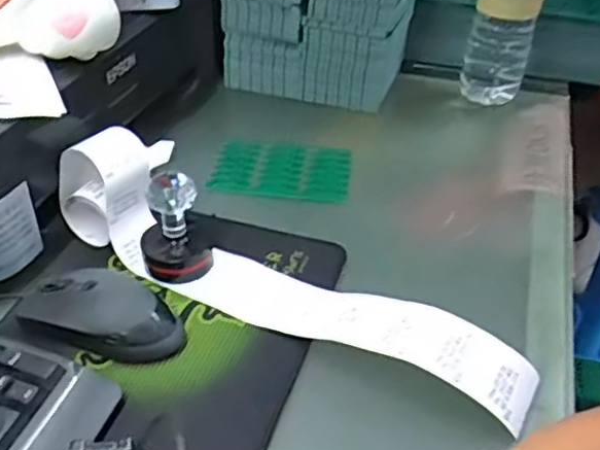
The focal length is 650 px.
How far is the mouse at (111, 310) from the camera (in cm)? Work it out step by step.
Edges: (36, 286), (185, 345)
Real span ≈ 10.6 cm
Apparent span = sqrt((185 - 36)^2 + (345 - 286)^2) = 160 px
Depth = focal length * real span / apparent span = 650 * 10.6 / 160 = 43.1 cm
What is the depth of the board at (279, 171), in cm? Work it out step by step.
Edges: (213, 165), (350, 178)
Real span ≈ 12.7 cm
Apparent span = sqrt((350 - 213)^2 + (178 - 165)^2) = 138 px
Depth = focal length * real span / apparent span = 650 * 12.7 / 138 = 59.8 cm
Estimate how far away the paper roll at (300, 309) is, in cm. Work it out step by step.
Edges: (62, 154), (521, 432)
Real span ≈ 37.0 cm
Apparent span = sqrt((521 - 62)^2 + (432 - 154)^2) = 537 px
Depth = focal length * real span / apparent span = 650 * 37.0 / 537 = 44.8 cm
